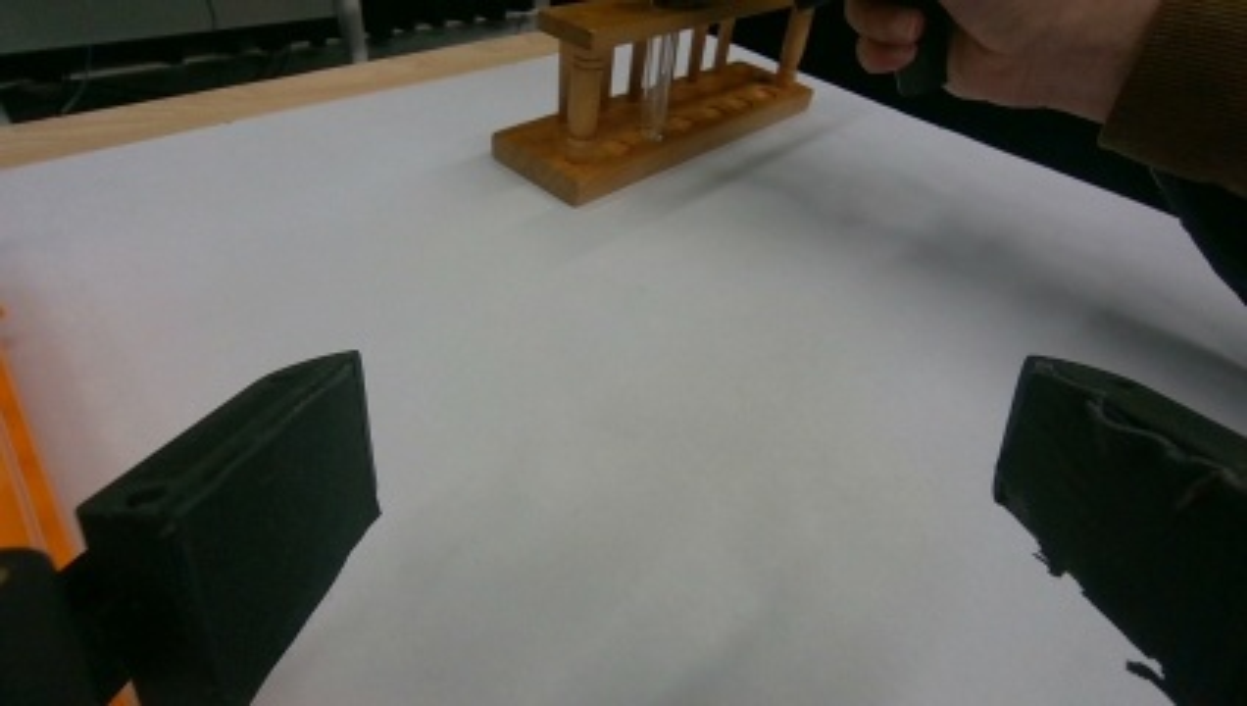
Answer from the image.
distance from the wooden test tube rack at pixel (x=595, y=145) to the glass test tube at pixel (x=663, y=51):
60 millimetres
